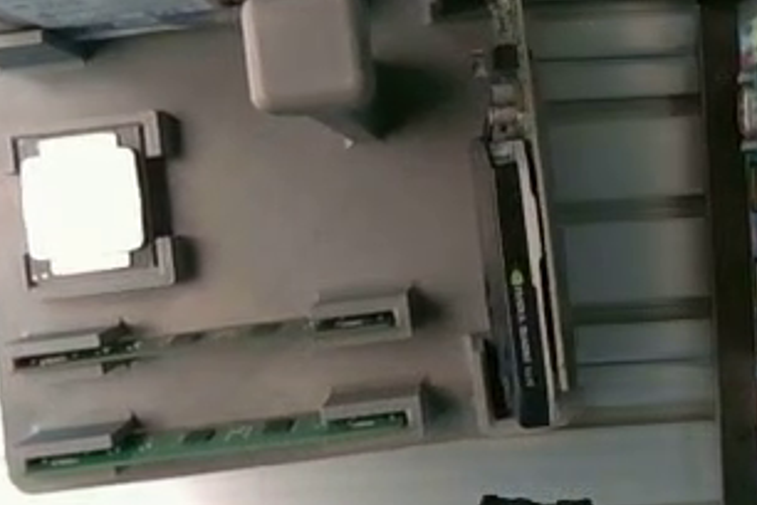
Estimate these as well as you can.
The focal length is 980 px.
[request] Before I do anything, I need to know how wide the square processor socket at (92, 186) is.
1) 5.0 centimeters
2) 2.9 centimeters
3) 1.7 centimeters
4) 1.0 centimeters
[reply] 1) 5.0 centimeters
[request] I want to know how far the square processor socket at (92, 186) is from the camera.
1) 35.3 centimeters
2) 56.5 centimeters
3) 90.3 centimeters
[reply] 1) 35.3 centimeters
